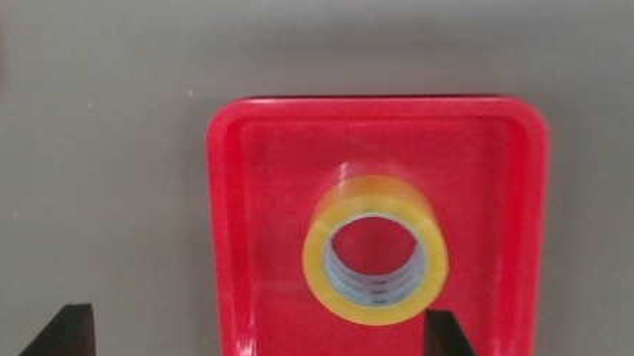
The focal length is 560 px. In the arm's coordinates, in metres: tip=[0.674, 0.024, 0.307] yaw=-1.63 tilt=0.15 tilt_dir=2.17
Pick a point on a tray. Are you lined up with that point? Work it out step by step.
Tray: at (269, 204)
Going straight down, the gripper lands at: (325, 119)
Error right in the picture ≈ -0.050 m
Error up in the picture ≈ -0.081 m
Picture right, in the arm's axes = (cos(yaw), sin(yaw)) = (cos(-1.63), sin(-1.63)) = (-0.059, -0.998)
Picture up, in the arm's axes = (-sin(yaw), cos(yaw)) = (0.998, -0.059)
Move = error right × picture right + error up × picture up = -0.050 × (-0.059, -0.998) + (-0.081) × (0.998, -0.059) = (-0.078, 0.055) m
Target = tip + move = (0.674, 0.024) + (-0.078, 0.055) = (0.596, 0.079) m
Distance to move = √((-0.078)² + 0.055²) = 0.095 m
Lined up (within 0.02 m)? 0.095 ≥ 0.02, so no
